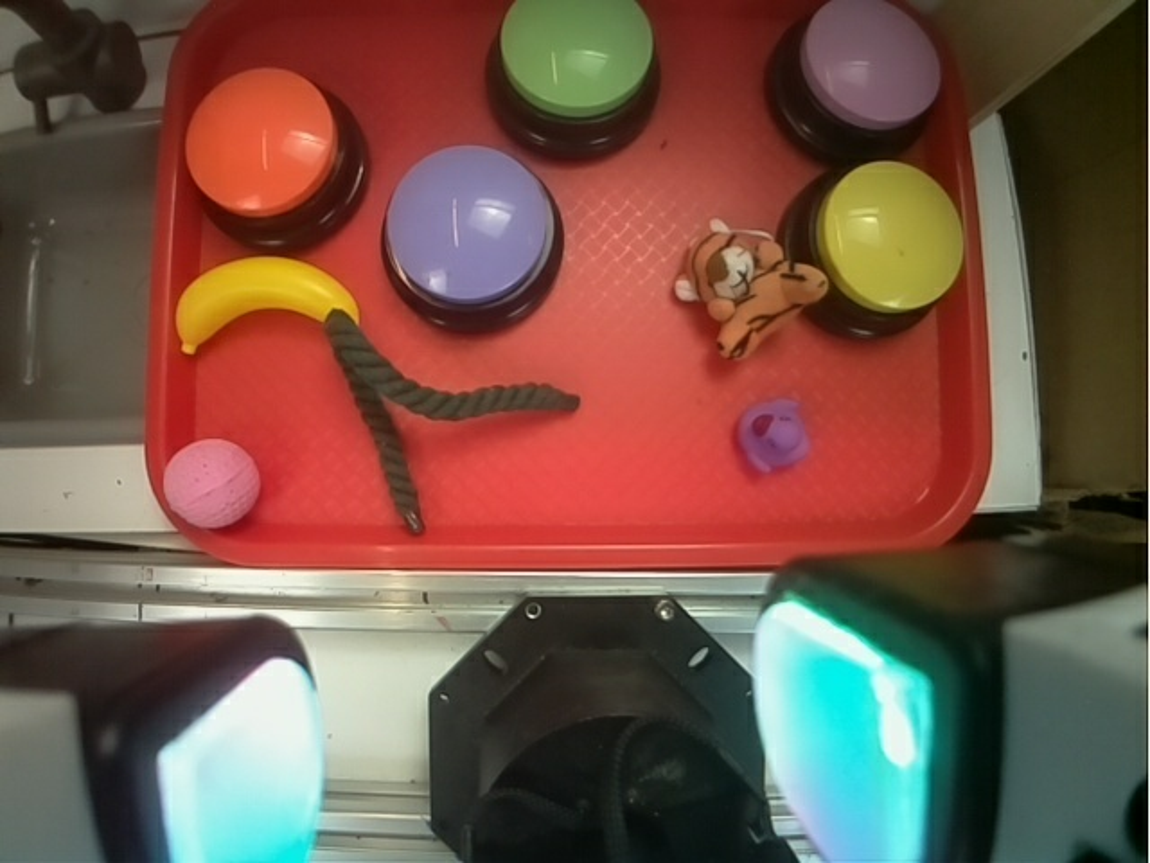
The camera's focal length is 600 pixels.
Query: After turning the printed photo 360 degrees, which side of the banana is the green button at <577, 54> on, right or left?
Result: right
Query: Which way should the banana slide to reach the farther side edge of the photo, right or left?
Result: right
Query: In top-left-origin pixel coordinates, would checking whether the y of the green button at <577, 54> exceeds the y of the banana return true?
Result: no
